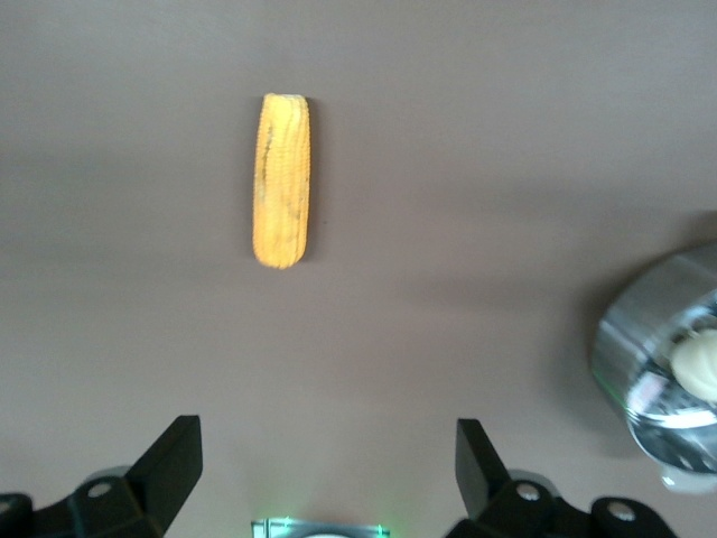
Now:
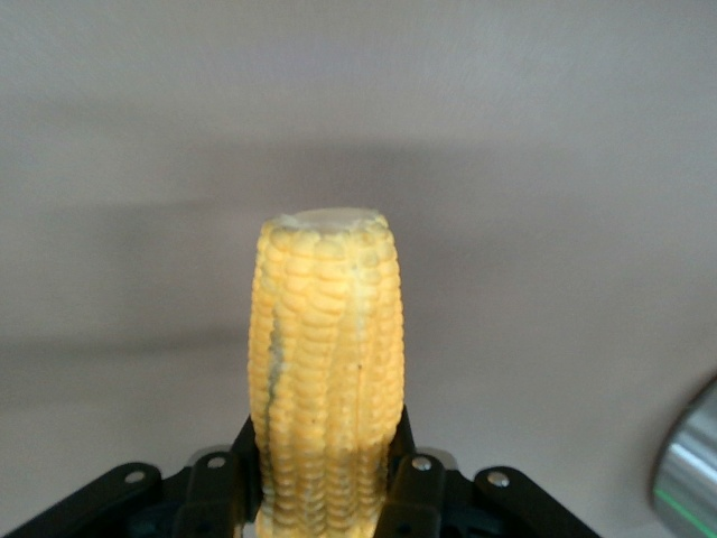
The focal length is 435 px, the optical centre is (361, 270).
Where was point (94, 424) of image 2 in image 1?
[185, 191]
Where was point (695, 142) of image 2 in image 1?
[599, 41]
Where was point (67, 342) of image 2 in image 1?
[175, 140]
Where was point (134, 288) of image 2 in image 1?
[207, 113]
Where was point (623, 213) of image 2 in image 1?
[533, 96]
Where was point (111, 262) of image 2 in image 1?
[197, 97]
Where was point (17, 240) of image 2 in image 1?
[157, 81]
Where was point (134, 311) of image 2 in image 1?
[206, 126]
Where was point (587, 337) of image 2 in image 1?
[510, 197]
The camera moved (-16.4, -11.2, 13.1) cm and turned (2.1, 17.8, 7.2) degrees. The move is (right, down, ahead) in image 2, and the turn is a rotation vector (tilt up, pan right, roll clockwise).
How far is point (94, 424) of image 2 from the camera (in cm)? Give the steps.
Match in image 1: (185, 191)
Lens distortion: small
Corrected for the turn = (185, 191) rotated by (-2.1, -17.8, -7.2) degrees = (-10, 230)
Shift in y = 230 - 424 = -194 px
Pixels from centre = 230 - 270 = -40 px
Depth = (focal length * move down - pixels from centre * move ahead) / shift = (435 * (-11.2) - (-40) * 13.1) / (-194) = (-4872 - (-524)) / (-194) = -4348 / (-194) = 22.4 cm
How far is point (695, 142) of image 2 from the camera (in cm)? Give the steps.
Match in image 1: (599, 41)
Lens distortion: small
Corrected for the turn = (599, 41) rotated by (-2.1, -17.8, -7.2) degrees = (417, 65)
Shift in x = 417 - 695 = -278 px
Pixels from centre = 417 - 361 = 56 px
Depth = (focal length * move right - pixels from centre * move ahead) / shift = (435 * (-16.4) - 56 * 13.1) / (-278) = (-7134 - 733.6) / (-278) = -7867.6 / (-278) = 28.3 cm
